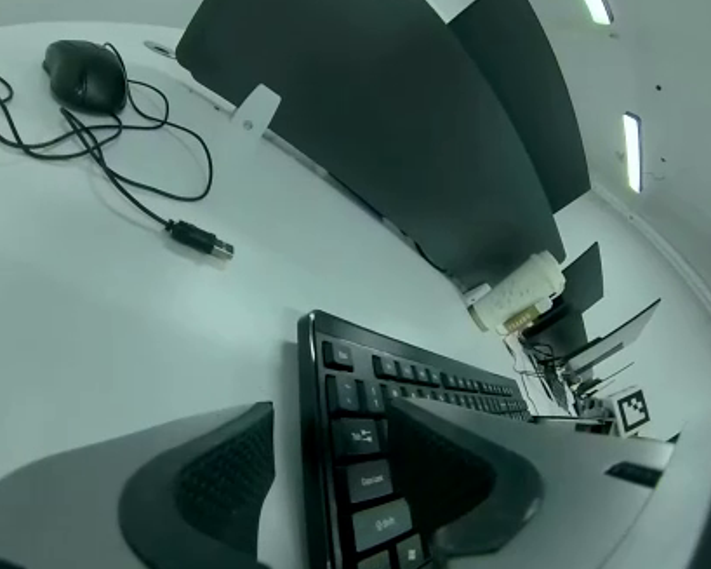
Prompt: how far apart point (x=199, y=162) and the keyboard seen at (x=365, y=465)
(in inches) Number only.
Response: 9.3

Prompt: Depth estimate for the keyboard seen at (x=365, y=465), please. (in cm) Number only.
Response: 10.2

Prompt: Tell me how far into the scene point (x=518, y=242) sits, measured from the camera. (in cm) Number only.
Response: 51.2

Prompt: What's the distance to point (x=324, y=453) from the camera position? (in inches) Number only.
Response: 3.9

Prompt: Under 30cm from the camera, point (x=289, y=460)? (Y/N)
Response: Y

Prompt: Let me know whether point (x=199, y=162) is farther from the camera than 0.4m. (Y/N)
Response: N

